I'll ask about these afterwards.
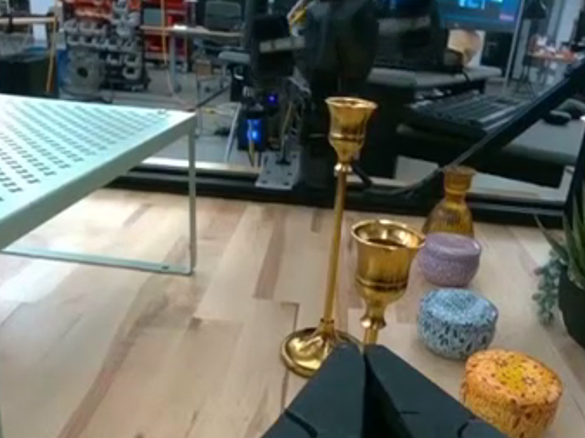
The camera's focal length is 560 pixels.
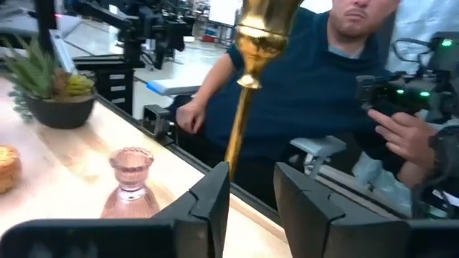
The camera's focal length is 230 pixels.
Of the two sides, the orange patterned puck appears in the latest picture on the left.
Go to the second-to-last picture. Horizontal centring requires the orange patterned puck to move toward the left.
